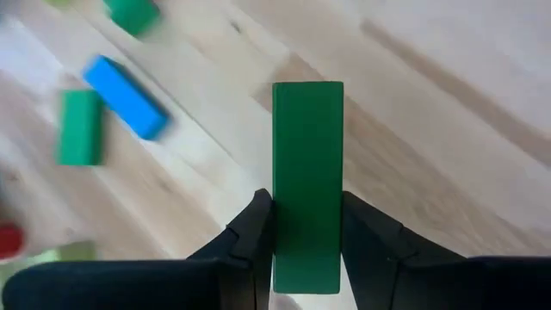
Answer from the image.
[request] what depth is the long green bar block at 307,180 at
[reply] Roughly 3.8 inches.
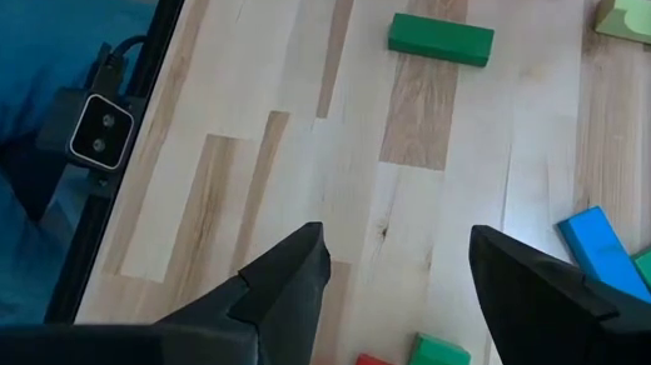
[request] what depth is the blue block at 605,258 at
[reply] Roughly 9.1 inches.
